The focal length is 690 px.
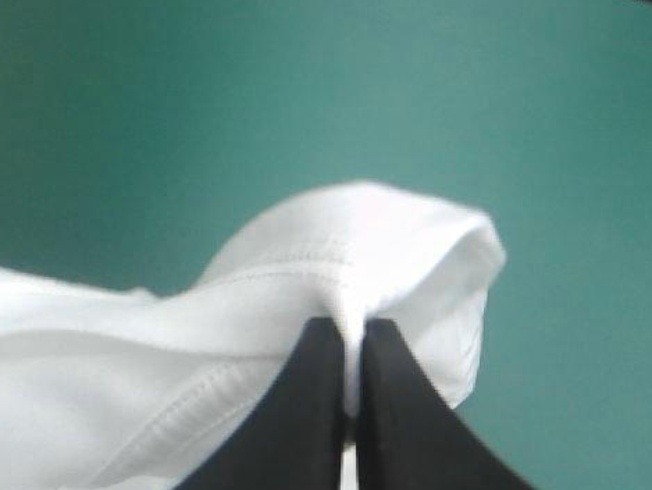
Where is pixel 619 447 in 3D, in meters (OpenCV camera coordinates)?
(0.120, 0.082, 0.288)

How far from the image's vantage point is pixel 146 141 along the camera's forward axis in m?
0.320

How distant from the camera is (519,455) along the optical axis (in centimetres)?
28.6

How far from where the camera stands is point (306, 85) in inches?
13.10

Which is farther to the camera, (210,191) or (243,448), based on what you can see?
(210,191)

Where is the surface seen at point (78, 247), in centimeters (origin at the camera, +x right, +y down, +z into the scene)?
(-10.8, 0.1, 30.4)

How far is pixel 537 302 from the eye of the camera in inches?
12.02

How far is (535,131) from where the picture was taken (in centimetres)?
33.1

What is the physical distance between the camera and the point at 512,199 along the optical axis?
1.048 ft

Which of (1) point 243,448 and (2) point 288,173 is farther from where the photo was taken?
(2) point 288,173

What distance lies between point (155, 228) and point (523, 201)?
0.169 m

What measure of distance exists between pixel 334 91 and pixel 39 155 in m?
0.140

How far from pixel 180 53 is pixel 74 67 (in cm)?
5.0

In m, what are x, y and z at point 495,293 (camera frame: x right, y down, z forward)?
(0.075, 0.021, 0.306)

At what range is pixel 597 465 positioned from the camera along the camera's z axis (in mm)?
286

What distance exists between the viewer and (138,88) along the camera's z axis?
1.075ft

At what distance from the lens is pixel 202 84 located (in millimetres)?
330

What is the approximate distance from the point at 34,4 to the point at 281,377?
1.016 ft

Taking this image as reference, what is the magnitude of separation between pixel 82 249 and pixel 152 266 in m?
0.031

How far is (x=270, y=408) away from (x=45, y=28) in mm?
305
